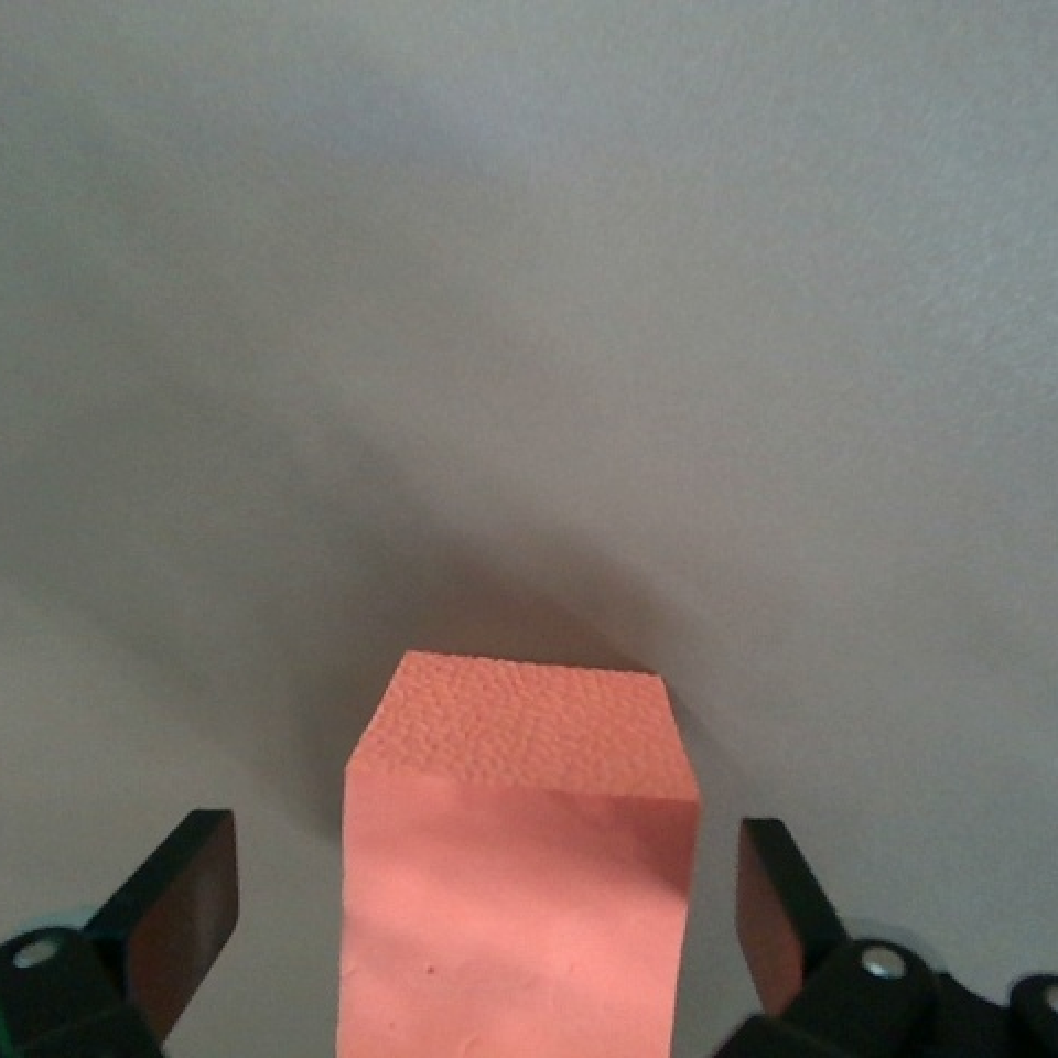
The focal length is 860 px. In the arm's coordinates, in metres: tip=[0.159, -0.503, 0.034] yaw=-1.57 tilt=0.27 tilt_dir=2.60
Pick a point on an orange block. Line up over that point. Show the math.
Orange block: at (523, 794)
Spot straight below the gripper: (488, 861)
Gap right in the picture ≈ 0.011 m
Gap up in the picture ≈ 0.029 m
Picture right, in the arm's axes = (cos(yaw), sin(yaw)) = (cos(-1.57), sin(-1.57)) = (0.001, -1.000)
Picture up, in the arm's axes = (-sin(yaw), cos(yaw)) = (1.000, 0.001)
Move = gap right × picture right + gap up × picture up = 0.011 × (0.001, -1.000) + 0.029 × (1.000, 0.001) = (0.029, -0.011) m
Goal = tip + move = (0.159, -0.503) + (0.029, -0.011) = (0.188, -0.514) m
Distance to move = √(0.029² + (-0.011)²) = 0.031 m
Lined up to begin with (within 0.02 m)? 0.031 ≥ 0.02, so no
